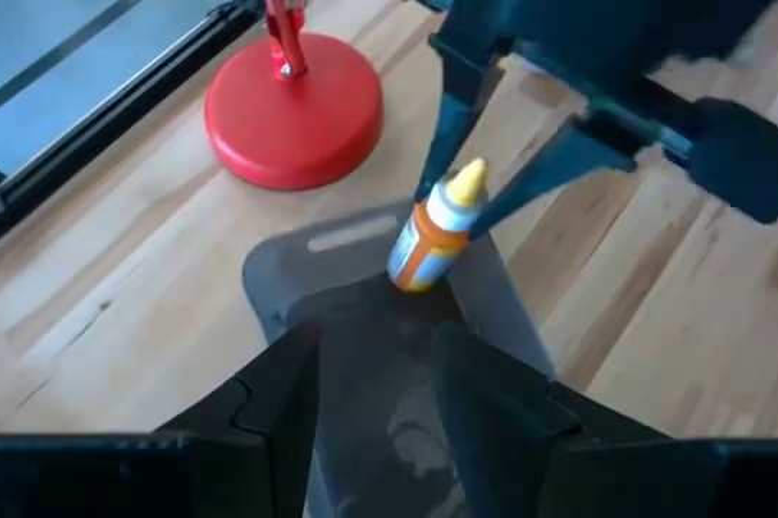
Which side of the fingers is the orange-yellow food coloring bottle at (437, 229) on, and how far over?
I'd say 3.6cm to the right.
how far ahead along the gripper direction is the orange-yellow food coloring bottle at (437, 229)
Estimated 12.5cm.
